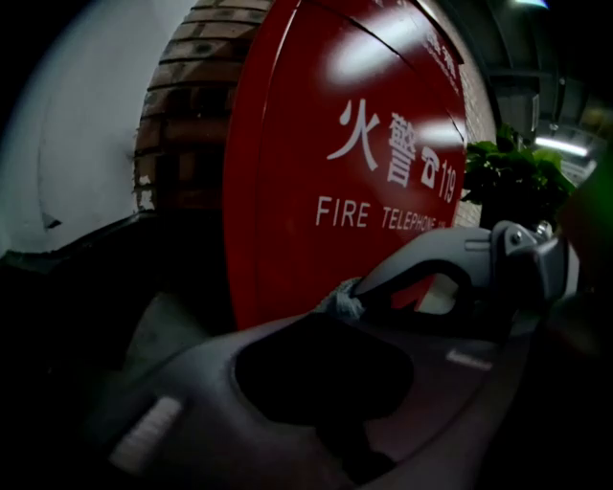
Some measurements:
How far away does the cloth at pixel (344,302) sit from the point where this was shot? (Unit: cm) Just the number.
10.0
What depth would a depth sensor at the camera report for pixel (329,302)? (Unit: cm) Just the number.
11.0
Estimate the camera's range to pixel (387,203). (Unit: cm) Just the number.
11.1
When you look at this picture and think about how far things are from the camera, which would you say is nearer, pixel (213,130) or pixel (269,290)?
pixel (269,290)
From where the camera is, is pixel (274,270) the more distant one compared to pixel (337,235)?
No.
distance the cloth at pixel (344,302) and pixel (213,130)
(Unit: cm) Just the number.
30.6
